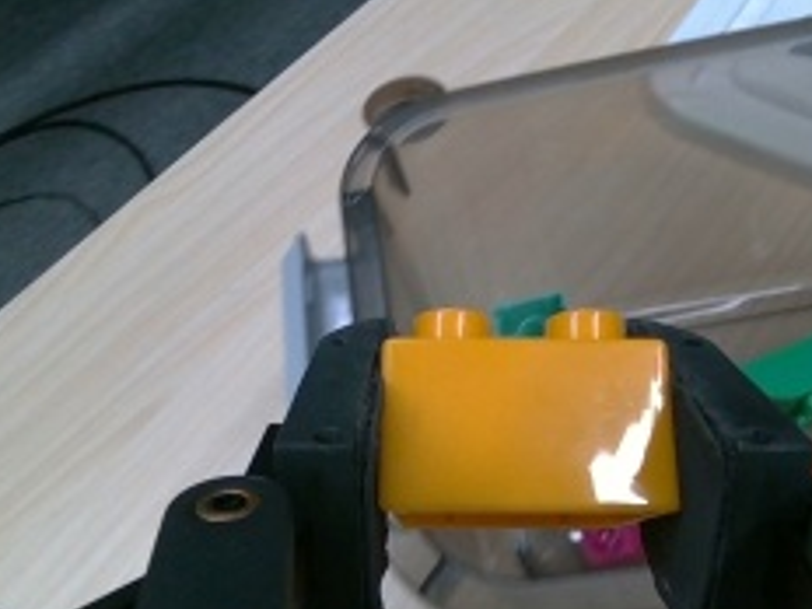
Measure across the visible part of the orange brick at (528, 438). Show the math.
True span ~ 2.2 cm
Edges: (528, 341), (528, 523)
Apparent span = 523 - 341 = 182 px
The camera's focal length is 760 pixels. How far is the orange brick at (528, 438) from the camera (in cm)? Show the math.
Distance = focal length * true span / apparent span = 760 * 2.2 / 182 = 9.2 cm
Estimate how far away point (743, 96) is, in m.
0.249
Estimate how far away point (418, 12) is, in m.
0.469
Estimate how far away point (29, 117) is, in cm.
146.0
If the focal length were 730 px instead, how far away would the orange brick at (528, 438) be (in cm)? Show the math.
Distance = focal length * true span / apparent span = 730 * 2.2 / 182 = 8.8 cm
